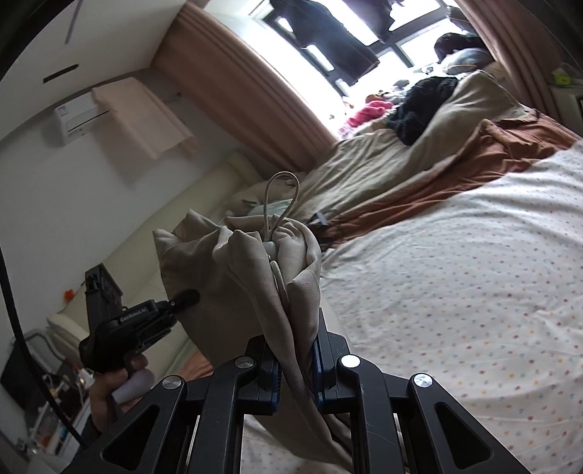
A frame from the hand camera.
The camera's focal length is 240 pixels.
how far is the point at (362, 319) from the point at (137, 211) in real life
1: 0.49 meters
2: 1.42 meters
3: 2.42 meters
4: 0.84 meters
2

Which is the far one, the point at (362, 319) or the point at (328, 101)?
1: the point at (362, 319)
2: the point at (328, 101)
2

the depth at the point at (151, 168)?
1: 0.69 meters
2: 0.33 meters
3: 1.43 meters
4: 0.16 meters
3

Tell me the distance from the viewpoint to the point at (137, 211).
1: 2.49 meters
2: 1.28 meters
2

Estimate how far the point at (463, 160) lies from the point at (328, 101) in the physical scene.
1: 1.58 meters
2: 0.78 meters
1

Could you estimate how far the point at (129, 164) is from the camera?
1: 2.27 meters
2: 1.31 meters
3: 3.94 meters
2

Depth estimate for the point at (463, 160), please.
1: 2.25 meters
2: 4.41 meters
3: 1.15 meters
4: 0.59 meters
4

Let me know whether the point at (349, 333) is farther from the camera than 1.2 meters.
1: No
2: Yes
1

